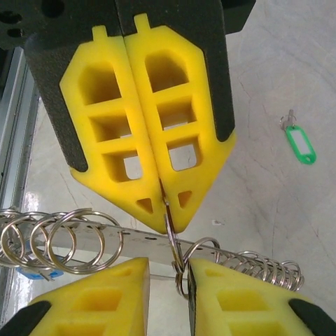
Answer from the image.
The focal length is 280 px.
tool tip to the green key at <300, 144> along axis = 8.1 inches
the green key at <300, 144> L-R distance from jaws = right 5.5 inches
